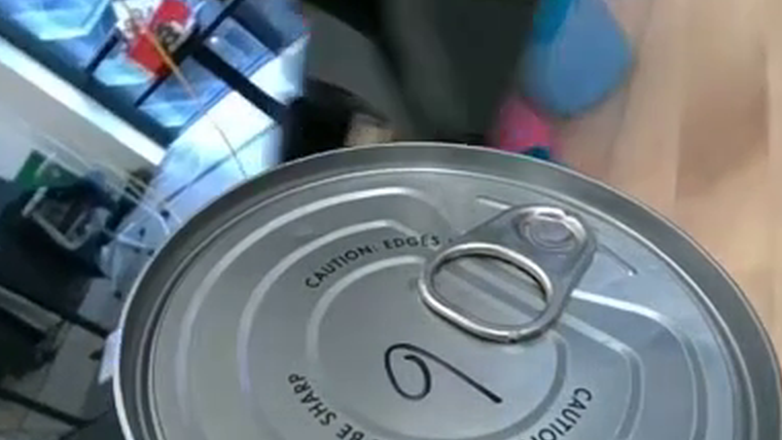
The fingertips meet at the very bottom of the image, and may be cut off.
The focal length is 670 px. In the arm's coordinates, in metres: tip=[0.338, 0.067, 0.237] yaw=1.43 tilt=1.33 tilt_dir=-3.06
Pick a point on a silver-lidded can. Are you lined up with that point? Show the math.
Silver-lidded can: at (449, 416)
Where the gripper would land, going straight down: (402, 425)
Gap right in the image ≈ 0.016 m
Gap up in the image ≈ -0.016 m
Image right, in the arm's axes = (cos(yaw), sin(yaw)) = (cos(1.43), sin(1.43)) = (0.140, 0.990)
Image up, in the arm's axes = (-sin(yaw), cos(yaw)) = (-0.990, 0.140)
Move = gap right × image right + gap up × image up = 0.016 × (0.140, 0.990) + (-0.016) × (-0.990, 0.140) = (0.018, 0.014) m
Target = tip + move = (0.338, 0.067) + (0.018, 0.014) = (0.356, 0.081) m
Distance to move = √(0.018² + 0.014²) = 0.023 m
Lined up (within 0.02 m)? 0.023 ≥ 0.02, so no
